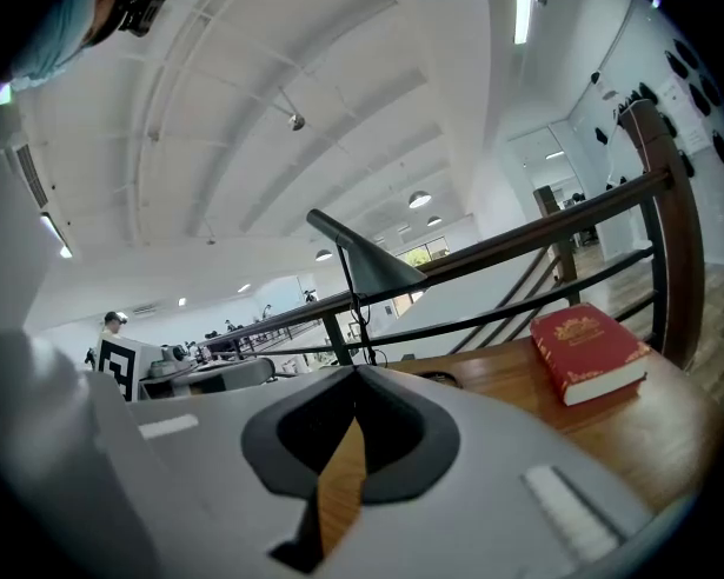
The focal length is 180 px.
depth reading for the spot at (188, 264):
13.0 feet.
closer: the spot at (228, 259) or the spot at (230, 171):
The spot at (230, 171).
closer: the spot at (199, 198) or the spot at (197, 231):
The spot at (199, 198).
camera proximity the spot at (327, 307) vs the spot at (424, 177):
The spot at (327, 307).
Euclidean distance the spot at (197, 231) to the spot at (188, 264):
3.7 feet.
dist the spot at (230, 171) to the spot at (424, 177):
17.6 feet.
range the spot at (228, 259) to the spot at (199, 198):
7.9 feet.
